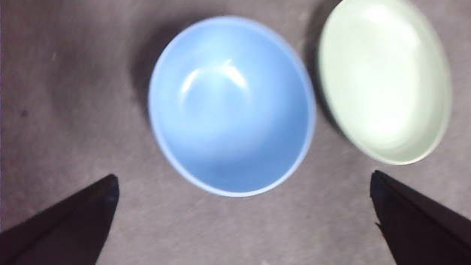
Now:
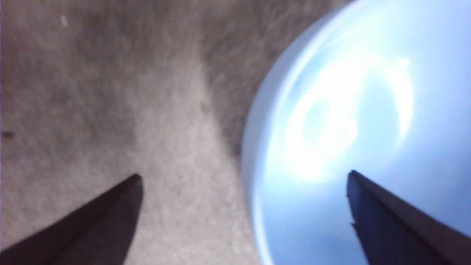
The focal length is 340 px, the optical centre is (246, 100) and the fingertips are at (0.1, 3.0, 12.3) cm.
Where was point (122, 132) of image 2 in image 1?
[87, 113]
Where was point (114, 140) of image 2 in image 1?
[82, 117]
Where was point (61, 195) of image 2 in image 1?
[52, 147]
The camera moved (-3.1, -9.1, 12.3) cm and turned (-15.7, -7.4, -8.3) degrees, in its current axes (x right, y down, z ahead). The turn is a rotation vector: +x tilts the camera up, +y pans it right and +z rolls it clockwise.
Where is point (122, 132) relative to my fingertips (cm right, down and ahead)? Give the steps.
Match in image 1: (87, 113)
Lens distortion: small
Without the rotation = (87, 113) rotated by (15.7, 7.4, 8.3) degrees = (140, 0)
Parallax in y = 0 - 132 = -132 px
Pixels from centre = 0 - 100 = -100 px
Depth = (focal length * move down - pixels from centre * move ahead) / parallax = (340 * (-9.1) - (-100) * 12.3) / (-132) = (-3094 - (-1230)) / (-132) = -1864 / (-132) = 14.1 cm
Right of the camera = (x - centre x) * depth / focal length = (122 - 246) * 14.1 / 340 = -5.1 cm
Down from the camera = (y - centre y) * depth / focal length = (132 - 100) * 14.1 / 340 = 1.3 cm
Offset = (right, down, depth) - fingertips = (-5.1, 1.3, 14.1) - (0.1, 3.0, 12.3) = (-5.2, -1.7, 1.8) cm
Between the fingers? no
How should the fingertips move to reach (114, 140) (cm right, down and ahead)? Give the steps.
Match in image 1: (82, 117)
Lens distortion: small
Without the rotation = (82, 117) rotated by (15.7, 7.4, 8.3) degrees = (135, 4)
Parallax in y = 4 - 140 = -136 px
Pixels from centre = 4 - 100 = -96 px
Depth = (focal length * move down - pixels from centre * move ahead) / parallax = (340 * (-9.1) - (-96) * 12.3) / (-136) = (-3094 - (-1180.8)) / (-136) = -1913.2 / (-136) = 14.1 cm
Right of the camera = (x - centre x) * depth / focal length = (114 - 246) * 14.1 / 340 = -5.5 cm
Down from the camera = (y - centre y) * depth / focal length = (140 - 100) * 14.1 / 340 = 1.7 cm
Offset = (right, down, depth) - fingertips = (-5.5, 1.7, 14.1) - (0.1, 3.0, 12.3) = (-5.6, -1.3, 1.8) cm
Between the fingers? no
